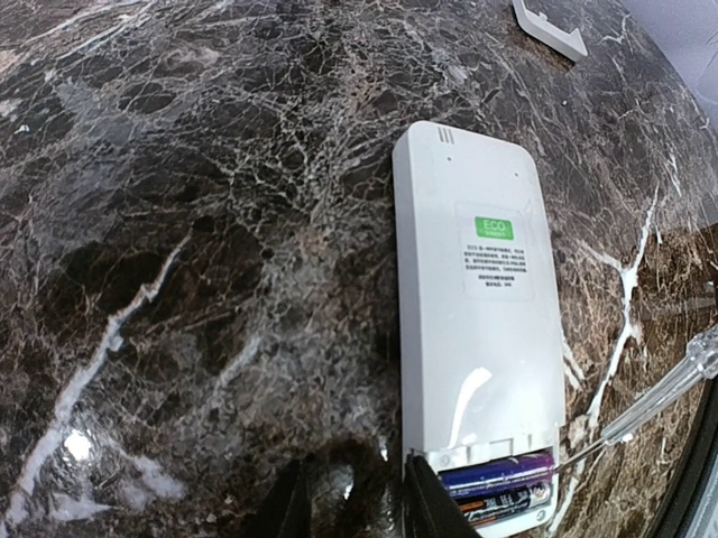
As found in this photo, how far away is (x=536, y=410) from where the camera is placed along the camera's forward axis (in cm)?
10.4

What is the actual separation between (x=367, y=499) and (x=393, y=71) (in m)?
0.158

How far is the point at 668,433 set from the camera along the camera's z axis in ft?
0.479

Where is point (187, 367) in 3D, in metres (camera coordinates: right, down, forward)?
(-0.043, 0.026, 0.095)

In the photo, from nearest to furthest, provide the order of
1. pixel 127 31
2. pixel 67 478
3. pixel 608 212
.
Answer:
1. pixel 67 478
2. pixel 127 31
3. pixel 608 212

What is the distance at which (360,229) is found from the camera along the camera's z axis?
12.1 cm

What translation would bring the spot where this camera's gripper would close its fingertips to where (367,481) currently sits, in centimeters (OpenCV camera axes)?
(0.3, 0.7, 0.8)

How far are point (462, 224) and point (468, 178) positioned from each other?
17 millimetres

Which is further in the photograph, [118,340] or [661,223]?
[661,223]

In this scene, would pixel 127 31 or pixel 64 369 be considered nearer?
pixel 64 369

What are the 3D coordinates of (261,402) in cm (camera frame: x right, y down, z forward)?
(-2.4, 3.6, 9.9)

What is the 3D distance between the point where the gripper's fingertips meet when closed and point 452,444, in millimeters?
26

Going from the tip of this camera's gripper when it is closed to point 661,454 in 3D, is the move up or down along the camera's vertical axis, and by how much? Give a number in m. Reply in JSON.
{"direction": "down", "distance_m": 0.044}

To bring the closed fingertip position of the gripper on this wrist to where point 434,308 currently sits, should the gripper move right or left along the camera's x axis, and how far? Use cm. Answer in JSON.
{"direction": "right", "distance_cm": 2.1}

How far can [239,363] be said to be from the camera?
0.327 ft

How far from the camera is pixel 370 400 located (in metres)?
0.108

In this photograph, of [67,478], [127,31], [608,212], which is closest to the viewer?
[67,478]

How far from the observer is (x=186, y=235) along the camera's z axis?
0.342 ft

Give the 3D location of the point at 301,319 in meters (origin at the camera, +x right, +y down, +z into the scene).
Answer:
(-0.014, 0.014, 0.108)

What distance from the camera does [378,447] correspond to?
104 millimetres

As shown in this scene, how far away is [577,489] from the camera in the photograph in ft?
0.396

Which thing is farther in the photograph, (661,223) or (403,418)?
(661,223)

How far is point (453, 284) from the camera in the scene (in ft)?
0.346

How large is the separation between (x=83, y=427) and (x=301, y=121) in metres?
0.118

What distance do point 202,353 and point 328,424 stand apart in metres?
0.040

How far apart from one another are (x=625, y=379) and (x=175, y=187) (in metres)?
0.199

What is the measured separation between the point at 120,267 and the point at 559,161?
0.187 metres
